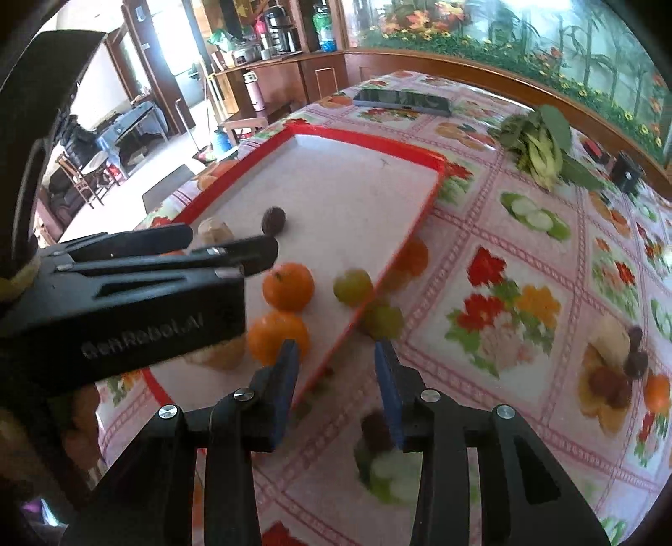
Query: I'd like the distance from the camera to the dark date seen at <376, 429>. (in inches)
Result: Roughly 5.2 in from the viewpoint.
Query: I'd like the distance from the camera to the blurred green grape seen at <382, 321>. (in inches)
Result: Roughly 5.9 in from the viewpoint.
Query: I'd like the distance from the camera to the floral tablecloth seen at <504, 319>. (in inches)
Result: Roughly 6.0 in from the viewpoint.
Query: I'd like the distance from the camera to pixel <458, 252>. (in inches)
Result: Roughly 7.3 in from the viewpoint.
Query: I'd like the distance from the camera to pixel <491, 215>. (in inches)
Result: Roughly 7.9 in from the viewpoint.
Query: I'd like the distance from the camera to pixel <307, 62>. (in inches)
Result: Roughly 39.5 in from the viewpoint.
